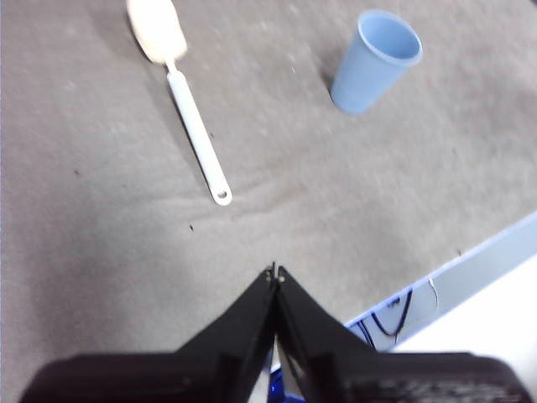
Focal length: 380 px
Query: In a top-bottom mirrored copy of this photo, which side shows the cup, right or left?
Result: Right.
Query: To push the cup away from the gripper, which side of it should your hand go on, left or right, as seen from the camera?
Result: Left.
